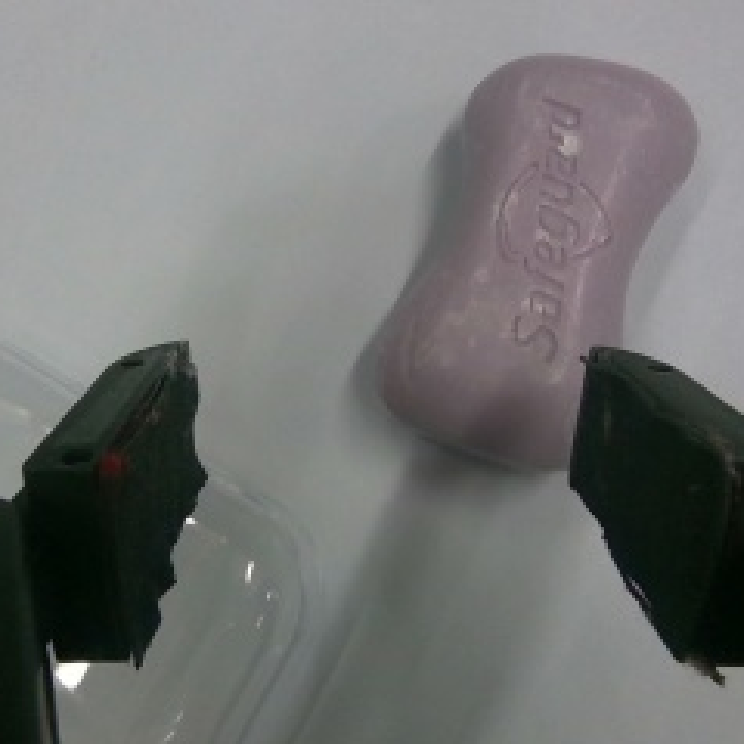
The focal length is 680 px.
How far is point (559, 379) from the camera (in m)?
0.129
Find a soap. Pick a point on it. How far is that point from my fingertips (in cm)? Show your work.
Where the fingertips would meet: at (383, 417), depth ≈ 11.4 cm
Soap: at (537, 261), depth ≈ 13.2 cm
Ahead = object depth - fingertip depth = 13.2 - 11.4 = 1.8 cm
Right of the fingertips ≈ 3.2 cm
Down from the fingertips ≈ -2.9 cm
Straight-line distance = √(ahead² + right² + down²) = √(1.8² + 3.2² + (-2.9)²) = 4.7 cm
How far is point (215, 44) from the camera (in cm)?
19.9
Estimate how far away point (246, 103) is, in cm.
19.2
